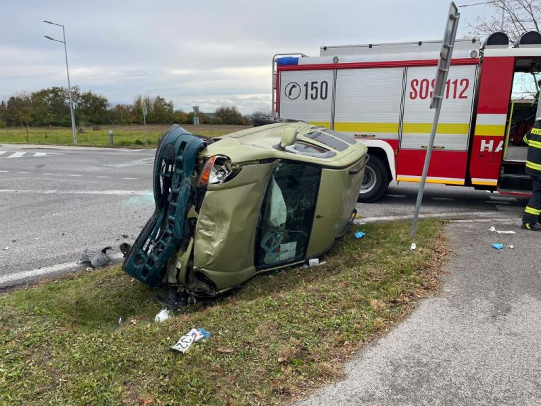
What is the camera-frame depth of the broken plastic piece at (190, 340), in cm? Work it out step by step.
Edge pixels: (173, 350), (205, 329)
Real span parallel to the image plane: about 26.6 cm
Apparent span = sqrt((205 - 173)^2 + (350 - 329)^2) = 38 px
Focal length: about 420 px
Depth = focal length * real span / apparent span = 420 * 26.6 / 38 = 294.0 cm
